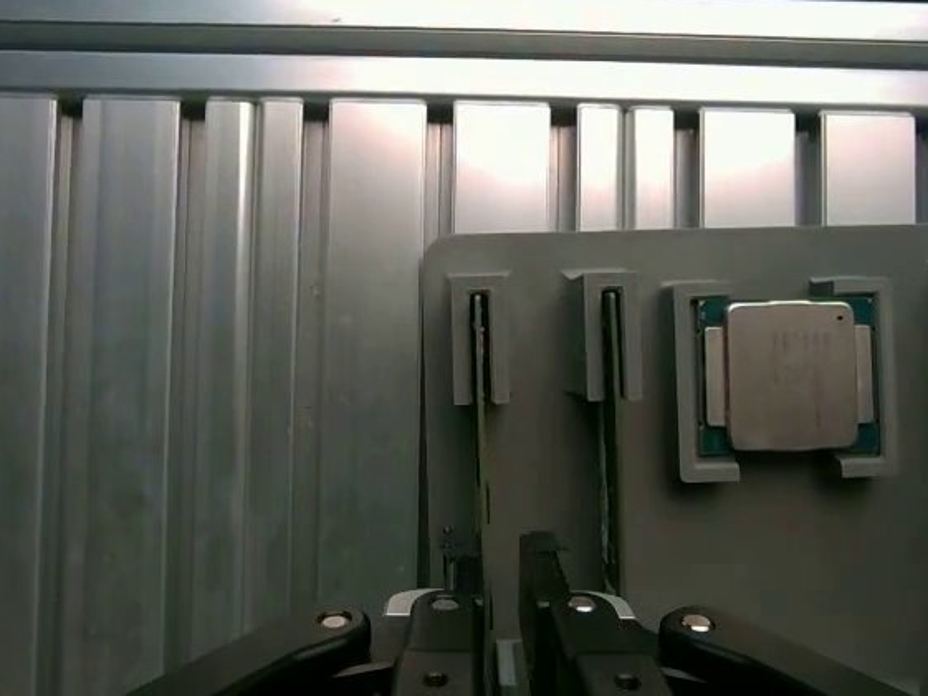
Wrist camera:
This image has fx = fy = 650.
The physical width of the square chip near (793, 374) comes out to 3.8 cm.
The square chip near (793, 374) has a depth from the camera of 18.6 cm.
